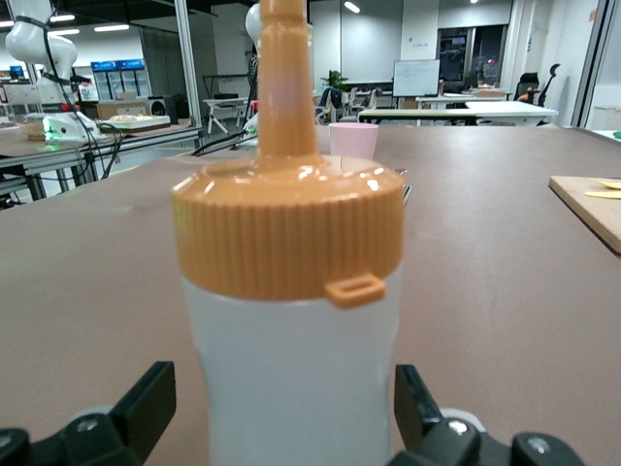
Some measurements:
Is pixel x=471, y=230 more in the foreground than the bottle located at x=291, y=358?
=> no
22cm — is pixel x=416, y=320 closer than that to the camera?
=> no
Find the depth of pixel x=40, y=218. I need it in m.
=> Depth: 0.576m.
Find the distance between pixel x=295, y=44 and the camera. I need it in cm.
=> It's 9.5cm away.
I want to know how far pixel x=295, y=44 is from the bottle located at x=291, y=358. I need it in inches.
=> Roughly 3.2in in a straight line.
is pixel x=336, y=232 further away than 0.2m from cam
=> no
